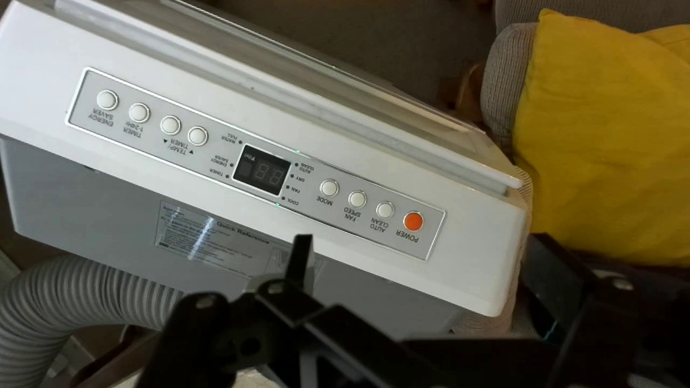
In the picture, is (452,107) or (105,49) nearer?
(105,49)

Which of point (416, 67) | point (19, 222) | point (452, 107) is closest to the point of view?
point (19, 222)

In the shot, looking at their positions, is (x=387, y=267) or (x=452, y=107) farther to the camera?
(x=452, y=107)

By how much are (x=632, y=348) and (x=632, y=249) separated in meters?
0.687

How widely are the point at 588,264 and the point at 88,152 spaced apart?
69.2 cm

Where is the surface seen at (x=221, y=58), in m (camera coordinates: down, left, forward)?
(-0.114, 0.104, 0.324)

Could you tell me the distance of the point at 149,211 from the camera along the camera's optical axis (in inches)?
14.17

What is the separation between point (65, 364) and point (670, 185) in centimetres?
174.1

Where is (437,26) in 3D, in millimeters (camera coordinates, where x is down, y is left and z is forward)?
(-463, -245, 1075)

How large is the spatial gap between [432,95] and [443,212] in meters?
0.854

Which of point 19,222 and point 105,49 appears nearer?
point 105,49

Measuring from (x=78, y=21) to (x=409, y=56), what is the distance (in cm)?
90.9

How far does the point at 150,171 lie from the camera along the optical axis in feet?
1.062

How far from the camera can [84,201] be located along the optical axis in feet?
1.183

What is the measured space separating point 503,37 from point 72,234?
66.8 centimetres

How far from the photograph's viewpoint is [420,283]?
353 millimetres

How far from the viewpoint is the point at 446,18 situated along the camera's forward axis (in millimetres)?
1068

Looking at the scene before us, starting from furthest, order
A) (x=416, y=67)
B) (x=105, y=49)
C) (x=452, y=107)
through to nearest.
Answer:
(x=416, y=67) > (x=452, y=107) > (x=105, y=49)

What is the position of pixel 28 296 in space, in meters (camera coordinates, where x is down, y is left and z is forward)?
(0.156, 0.499, 0.619)

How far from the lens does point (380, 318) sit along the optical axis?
1.300 feet

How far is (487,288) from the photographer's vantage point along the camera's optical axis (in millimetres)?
354

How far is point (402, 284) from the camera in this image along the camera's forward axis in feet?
1.206

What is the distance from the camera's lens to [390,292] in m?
0.376
